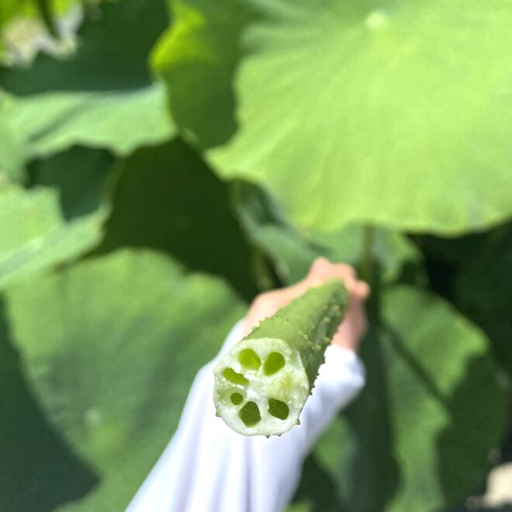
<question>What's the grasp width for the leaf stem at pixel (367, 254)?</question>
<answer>0.013m</answer>
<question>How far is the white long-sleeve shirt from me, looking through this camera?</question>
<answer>0.779m</answer>
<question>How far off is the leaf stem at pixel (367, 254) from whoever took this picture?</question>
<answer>1.070m</answer>
